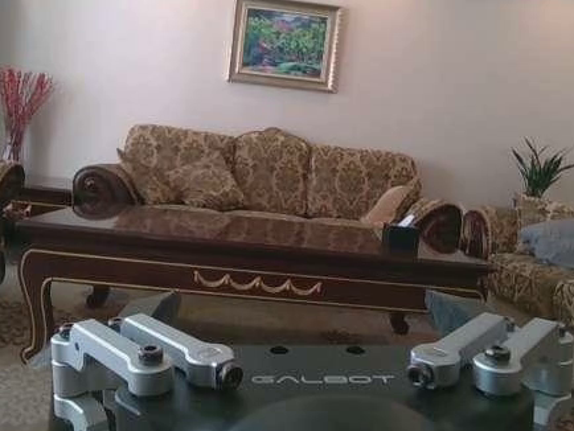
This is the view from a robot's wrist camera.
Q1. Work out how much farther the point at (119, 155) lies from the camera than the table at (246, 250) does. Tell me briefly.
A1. I'd say 130 centimetres.

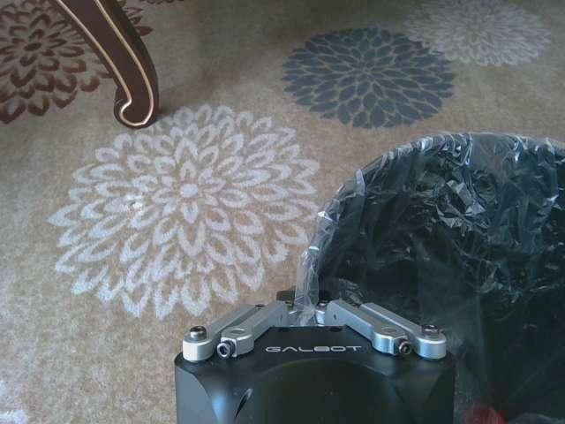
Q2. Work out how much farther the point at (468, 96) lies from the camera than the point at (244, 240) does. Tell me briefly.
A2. I'd say 17 centimetres.

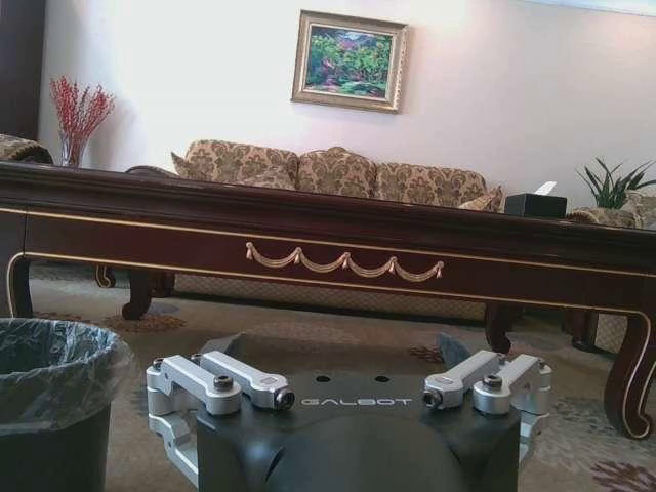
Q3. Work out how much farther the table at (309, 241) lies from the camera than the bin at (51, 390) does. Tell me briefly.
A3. I'd say 50 centimetres.

